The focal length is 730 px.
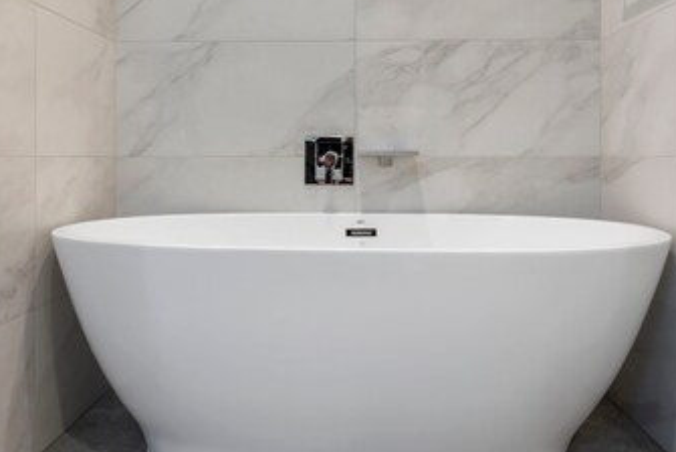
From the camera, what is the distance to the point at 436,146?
212cm

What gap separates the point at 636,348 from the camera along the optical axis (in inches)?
74.1

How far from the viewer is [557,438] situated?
1.49 metres

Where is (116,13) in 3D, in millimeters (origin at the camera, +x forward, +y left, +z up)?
(2101, 652, 626)

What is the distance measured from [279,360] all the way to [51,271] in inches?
27.9

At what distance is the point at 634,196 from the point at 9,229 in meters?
1.46

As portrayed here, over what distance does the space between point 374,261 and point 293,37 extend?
1.07 metres

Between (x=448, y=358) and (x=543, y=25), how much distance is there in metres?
1.21

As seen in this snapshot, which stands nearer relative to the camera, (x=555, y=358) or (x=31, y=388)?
(x=555, y=358)

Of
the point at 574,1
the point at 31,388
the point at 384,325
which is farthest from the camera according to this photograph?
the point at 574,1

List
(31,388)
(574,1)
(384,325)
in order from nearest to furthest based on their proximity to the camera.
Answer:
(384,325)
(31,388)
(574,1)

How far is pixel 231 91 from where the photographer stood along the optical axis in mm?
2115

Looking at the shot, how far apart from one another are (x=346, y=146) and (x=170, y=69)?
562 millimetres

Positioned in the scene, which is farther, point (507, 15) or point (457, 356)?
point (507, 15)

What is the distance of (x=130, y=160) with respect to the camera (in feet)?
7.00

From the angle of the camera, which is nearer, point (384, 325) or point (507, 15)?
point (384, 325)

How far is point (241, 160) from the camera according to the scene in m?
2.13

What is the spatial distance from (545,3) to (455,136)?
46 centimetres

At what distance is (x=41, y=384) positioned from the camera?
1.67 m

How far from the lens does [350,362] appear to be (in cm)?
129

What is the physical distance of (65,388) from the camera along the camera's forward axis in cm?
181

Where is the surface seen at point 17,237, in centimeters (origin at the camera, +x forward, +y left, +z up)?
(152, 67, -2)

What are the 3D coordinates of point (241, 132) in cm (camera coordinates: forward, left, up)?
(213, 28, 28)
